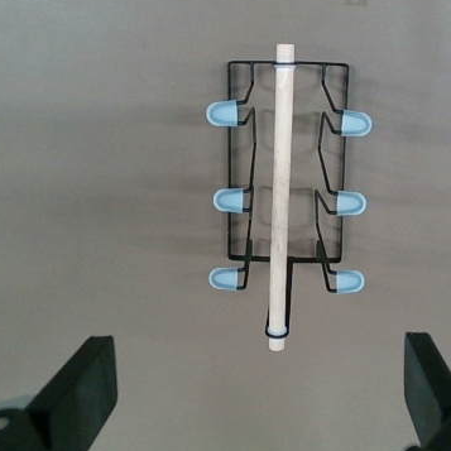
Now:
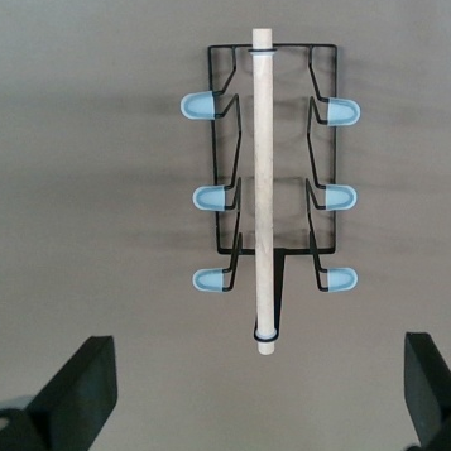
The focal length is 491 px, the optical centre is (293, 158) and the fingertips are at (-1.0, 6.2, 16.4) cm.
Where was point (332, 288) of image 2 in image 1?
[341, 290]
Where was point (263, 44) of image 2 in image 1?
[286, 58]
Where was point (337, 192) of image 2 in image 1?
[348, 198]
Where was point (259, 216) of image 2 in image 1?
[276, 216]
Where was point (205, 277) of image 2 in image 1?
[220, 275]
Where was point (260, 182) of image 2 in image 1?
[278, 185]
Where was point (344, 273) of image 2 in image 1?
[352, 276]
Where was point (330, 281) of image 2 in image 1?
[338, 282]
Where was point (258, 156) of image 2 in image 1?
[277, 160]
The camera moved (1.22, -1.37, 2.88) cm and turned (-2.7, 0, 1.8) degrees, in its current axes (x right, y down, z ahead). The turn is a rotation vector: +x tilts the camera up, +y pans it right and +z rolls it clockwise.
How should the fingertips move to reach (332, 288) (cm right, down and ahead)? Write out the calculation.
In image 1: (341, 290)
Lens distortion: small
Corrected for the turn = (341, 290) rotated by (2.7, 0, -1.8) degrees = (344, 264)
Disparity in y = 264 - 288 = -24 px
Pixels from centre = 264 - 158 = 106 px
Depth = (focal length · move down - pixels from centre · move ahead) / disparity = (491 · (-1.37) - 106 · 2.88) / (-24) = (-672.67 - 305.28) / (-24) = -977.95 / (-24) = 40.7 cm
Right of the camera = (x - centre x) · depth / focal length = (332 - 293) · 40.7 / 491 = 3.2 cm
Down from the camera = (y - centre y) · depth / focal length = (288 - 158) · 40.7 / 491 = 10.8 cm
From the fingertips = (right, down, depth) - fingertips = (3.2, 10.8, 40.7) - (-1.0, 6.2, 16.4) = (4.2, 4.6, 24.3) cm
Between the fingers? no
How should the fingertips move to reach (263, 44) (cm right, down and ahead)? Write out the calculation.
In image 1: (286, 58)
Lens distortion: small
Corrected for the turn = (286, 58) rotated by (2.7, 0, -1.8) degrees = (282, 34)
Disparity in x = 282 - 263 = 19 px
Pixels from centre = 282 - 293 = -11 px
Depth = (focal length · move right - pixels from centre · move ahead) / disparity = (491 · 1.22 - (-11) · 2.88) / 19 = (599.02 - (-31.68)) / 19 = 630.7 / 19 = 33.2 cm
Right of the camera = (x - centre x) · depth / focal length = (263 - 293) · 33.2 / 491 = -2.0 cm
Down from the camera = (y - centre y) · depth / focal length = (44 - 158) · 33.2 / 491 = -7.7 cm
From the fingertips = (right, down, depth) - fingertips = (-2.0, -7.7, 33.2) - (-1.0, 6.2, 16.4) = (-1.0, -13.9, 16.8) cm
Between the fingers? no
